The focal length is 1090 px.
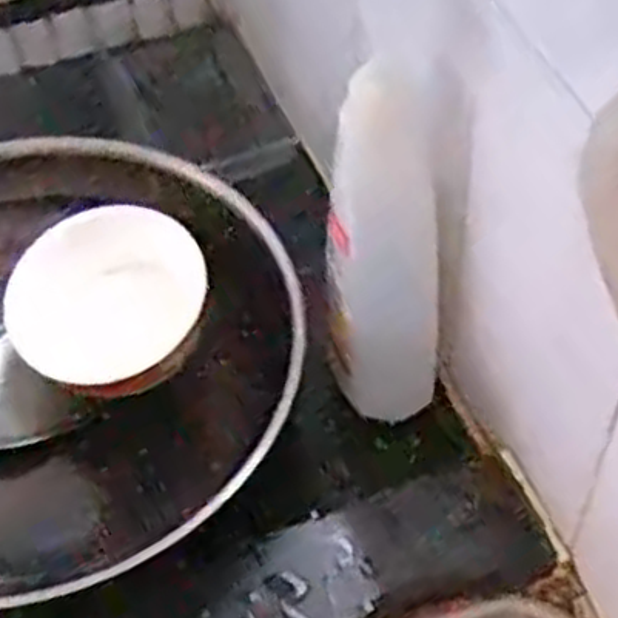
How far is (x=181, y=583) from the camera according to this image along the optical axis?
1.952 feet

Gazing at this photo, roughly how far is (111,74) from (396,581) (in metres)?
0.52

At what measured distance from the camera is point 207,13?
0.92 metres

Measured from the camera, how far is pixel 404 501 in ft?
2.04

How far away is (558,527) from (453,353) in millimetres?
114

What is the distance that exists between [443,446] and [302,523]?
0.09 meters

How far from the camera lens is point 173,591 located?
1.946 feet

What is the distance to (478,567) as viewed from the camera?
598 millimetres

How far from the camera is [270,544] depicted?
601mm

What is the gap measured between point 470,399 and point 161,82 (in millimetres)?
455

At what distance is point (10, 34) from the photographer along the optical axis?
2.869 ft

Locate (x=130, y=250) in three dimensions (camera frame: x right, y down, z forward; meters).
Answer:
(-0.117, -0.038, 0.710)

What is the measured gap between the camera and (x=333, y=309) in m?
0.62

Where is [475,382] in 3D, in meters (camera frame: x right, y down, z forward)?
(0.097, 0.043, 0.637)

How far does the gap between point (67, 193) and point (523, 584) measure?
37.9 cm

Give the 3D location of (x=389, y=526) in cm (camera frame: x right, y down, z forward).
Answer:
(4.5, 12.3, 61.3)

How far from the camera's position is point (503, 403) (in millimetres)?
634
